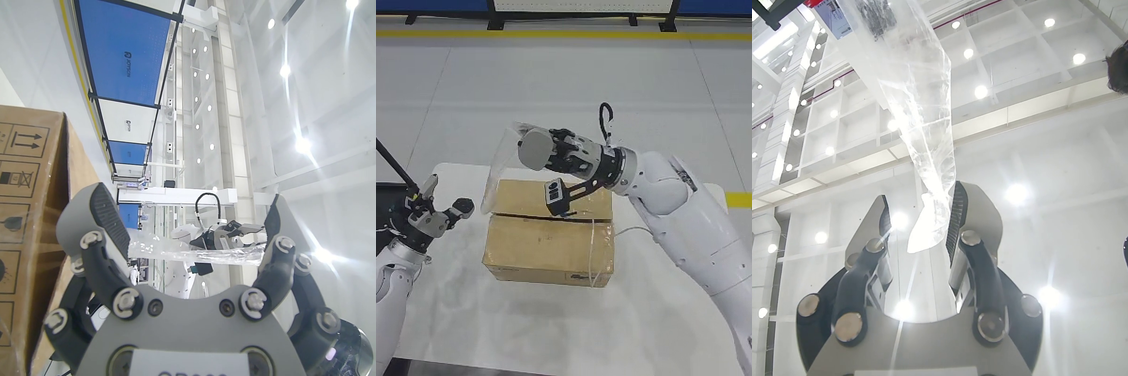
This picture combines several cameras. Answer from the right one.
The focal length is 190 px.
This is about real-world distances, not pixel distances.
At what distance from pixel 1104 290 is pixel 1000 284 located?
3.633 m

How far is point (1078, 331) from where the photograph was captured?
252.6 centimetres

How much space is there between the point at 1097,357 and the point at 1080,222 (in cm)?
181.8

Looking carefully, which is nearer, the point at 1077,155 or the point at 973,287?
the point at 973,287

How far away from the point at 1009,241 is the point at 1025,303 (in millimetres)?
3176

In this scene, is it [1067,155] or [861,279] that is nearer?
[861,279]

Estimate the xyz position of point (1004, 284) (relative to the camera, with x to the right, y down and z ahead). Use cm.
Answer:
(2.5, 3.9, 7.5)

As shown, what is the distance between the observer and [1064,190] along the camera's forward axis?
305.1 cm

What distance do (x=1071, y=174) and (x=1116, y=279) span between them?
1584 millimetres

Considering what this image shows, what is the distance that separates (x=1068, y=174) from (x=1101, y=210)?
694mm

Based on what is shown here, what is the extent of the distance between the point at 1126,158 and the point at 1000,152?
1.982 m

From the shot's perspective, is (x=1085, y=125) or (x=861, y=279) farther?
(x=1085, y=125)

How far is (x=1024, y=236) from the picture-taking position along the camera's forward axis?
294.8 cm

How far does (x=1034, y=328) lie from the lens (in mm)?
64

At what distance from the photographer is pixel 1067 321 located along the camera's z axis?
2.576 meters

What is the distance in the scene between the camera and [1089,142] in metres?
3.166

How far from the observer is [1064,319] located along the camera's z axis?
2.593 meters

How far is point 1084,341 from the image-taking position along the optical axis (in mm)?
2491

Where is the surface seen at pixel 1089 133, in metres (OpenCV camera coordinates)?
(2.496, -0.899, 3.202)

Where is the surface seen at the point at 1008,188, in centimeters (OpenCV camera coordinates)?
(110.4, 5.2, 317.1)

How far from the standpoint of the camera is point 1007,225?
302.5cm
